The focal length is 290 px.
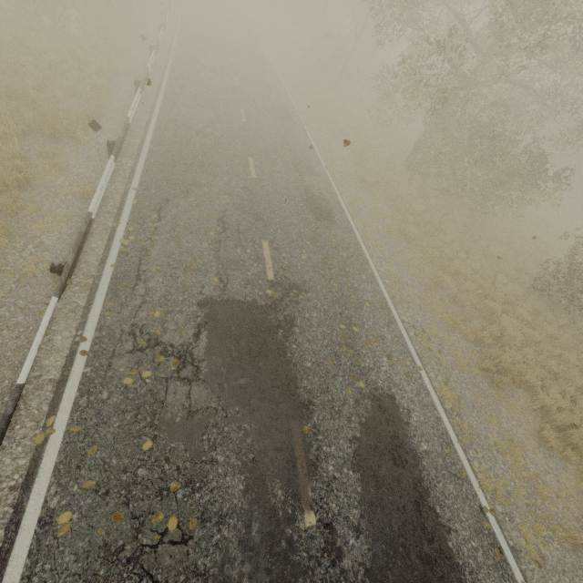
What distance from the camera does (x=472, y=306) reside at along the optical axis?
1032 centimetres

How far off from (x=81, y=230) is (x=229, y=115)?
393 inches

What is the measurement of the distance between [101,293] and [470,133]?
16.7 m

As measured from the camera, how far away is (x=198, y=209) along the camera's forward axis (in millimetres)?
8438

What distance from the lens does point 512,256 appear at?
44.0ft

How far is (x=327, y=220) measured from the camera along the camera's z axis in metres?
10.3

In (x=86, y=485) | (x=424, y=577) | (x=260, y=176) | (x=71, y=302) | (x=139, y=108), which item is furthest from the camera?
(x=139, y=108)

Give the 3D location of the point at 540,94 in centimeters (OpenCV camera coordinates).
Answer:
(1112, -880, 1301)

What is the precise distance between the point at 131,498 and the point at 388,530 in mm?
3937

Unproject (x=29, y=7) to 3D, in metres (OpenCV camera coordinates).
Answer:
(-11.93, -12.93, 13.28)

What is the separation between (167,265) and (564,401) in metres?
11.0

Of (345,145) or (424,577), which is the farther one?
(424,577)

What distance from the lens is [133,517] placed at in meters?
3.88

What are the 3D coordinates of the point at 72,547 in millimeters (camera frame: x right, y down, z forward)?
(-2686, 3133, 3574)

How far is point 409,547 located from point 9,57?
725 inches

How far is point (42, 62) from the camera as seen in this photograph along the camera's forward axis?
37.1 feet

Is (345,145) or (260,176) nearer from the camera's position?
(345,145)

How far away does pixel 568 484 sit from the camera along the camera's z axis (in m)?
6.65

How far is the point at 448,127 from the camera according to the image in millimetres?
14555

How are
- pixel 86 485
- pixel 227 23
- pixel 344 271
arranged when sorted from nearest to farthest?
pixel 86 485
pixel 344 271
pixel 227 23

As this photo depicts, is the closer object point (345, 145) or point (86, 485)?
point (345, 145)

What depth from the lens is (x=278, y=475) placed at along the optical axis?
4.68 metres

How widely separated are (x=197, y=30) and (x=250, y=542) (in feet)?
101
